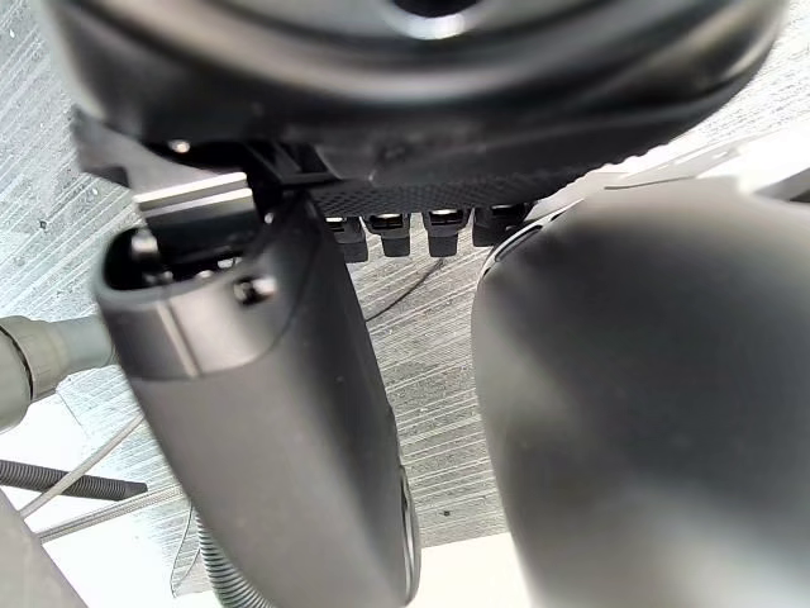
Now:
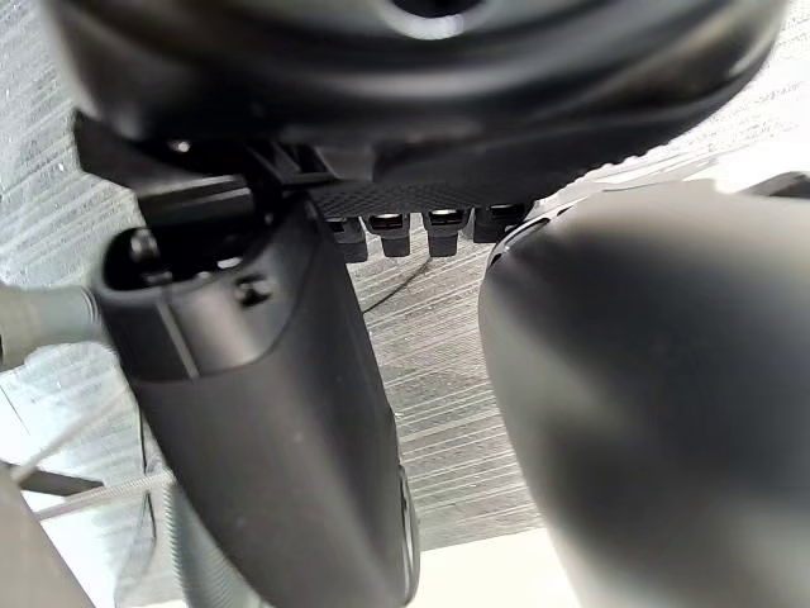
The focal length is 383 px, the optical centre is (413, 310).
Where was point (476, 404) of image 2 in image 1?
hidden
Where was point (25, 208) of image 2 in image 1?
[68, 232]
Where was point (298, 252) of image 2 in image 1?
on the gripper
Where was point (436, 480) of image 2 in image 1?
[465, 473]
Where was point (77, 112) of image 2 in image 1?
on the gripper
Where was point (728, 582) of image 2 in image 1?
out of view
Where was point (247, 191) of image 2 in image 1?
on the gripper
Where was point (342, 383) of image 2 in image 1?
on the gripper
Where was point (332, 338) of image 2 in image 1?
on the gripper
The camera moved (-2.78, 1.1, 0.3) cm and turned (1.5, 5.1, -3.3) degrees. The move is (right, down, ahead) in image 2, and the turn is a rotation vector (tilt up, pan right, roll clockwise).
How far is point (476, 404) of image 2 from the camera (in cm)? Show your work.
Match in image 1: hidden, so can't triangulate
Depth ≈ 68.2 cm
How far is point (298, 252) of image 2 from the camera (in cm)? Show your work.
Match in image 1: it moves with the camera, so can't triangulate
Depth ≈ 5.9 cm
